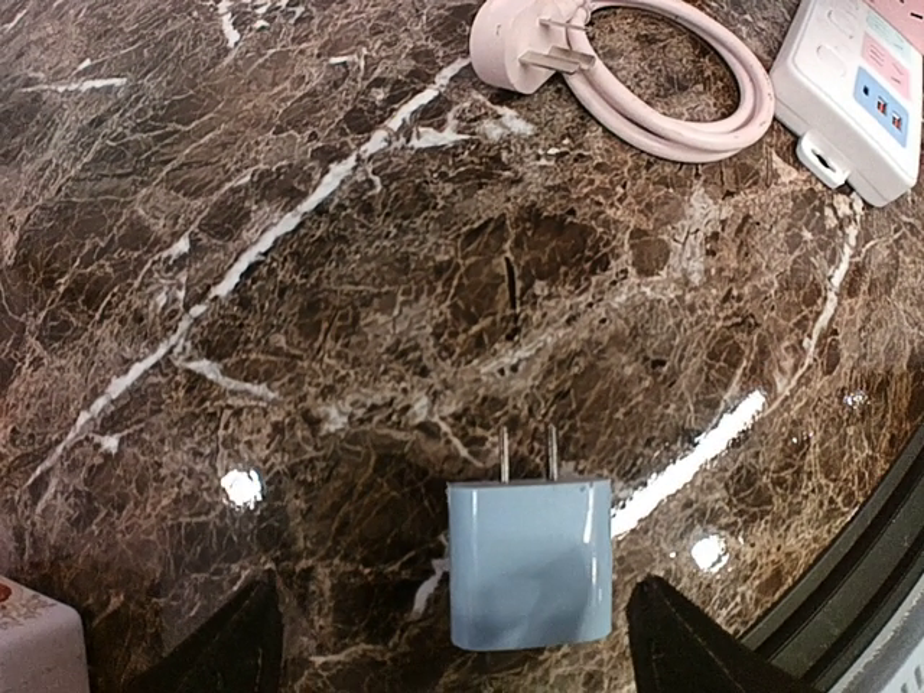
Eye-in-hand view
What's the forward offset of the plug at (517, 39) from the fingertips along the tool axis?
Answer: 4.1 in
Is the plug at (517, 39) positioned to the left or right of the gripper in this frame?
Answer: right
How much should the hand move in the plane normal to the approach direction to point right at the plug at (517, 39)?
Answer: right: 0.7 in and up: 4.8 in
